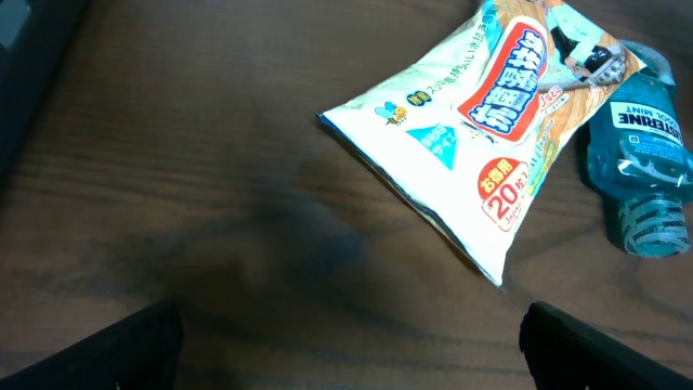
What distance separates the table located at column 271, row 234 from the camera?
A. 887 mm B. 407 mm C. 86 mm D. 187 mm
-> D
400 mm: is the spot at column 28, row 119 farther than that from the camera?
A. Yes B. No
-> B
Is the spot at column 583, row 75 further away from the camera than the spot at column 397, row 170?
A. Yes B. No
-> A
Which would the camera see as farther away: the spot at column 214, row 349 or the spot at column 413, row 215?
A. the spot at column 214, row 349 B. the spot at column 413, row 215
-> B
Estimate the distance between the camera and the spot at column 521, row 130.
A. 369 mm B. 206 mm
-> B
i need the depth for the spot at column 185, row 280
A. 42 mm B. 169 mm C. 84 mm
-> B
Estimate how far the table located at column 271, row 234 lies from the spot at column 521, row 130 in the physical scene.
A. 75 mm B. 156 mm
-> B
